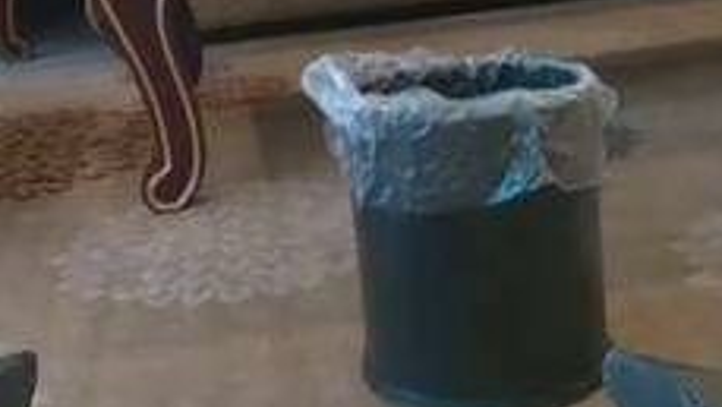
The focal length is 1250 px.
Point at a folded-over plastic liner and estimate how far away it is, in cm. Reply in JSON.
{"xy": [427, 130], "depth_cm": 100.0}
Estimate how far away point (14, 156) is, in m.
2.111
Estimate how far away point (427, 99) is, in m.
1.014
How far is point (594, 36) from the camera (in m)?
2.521
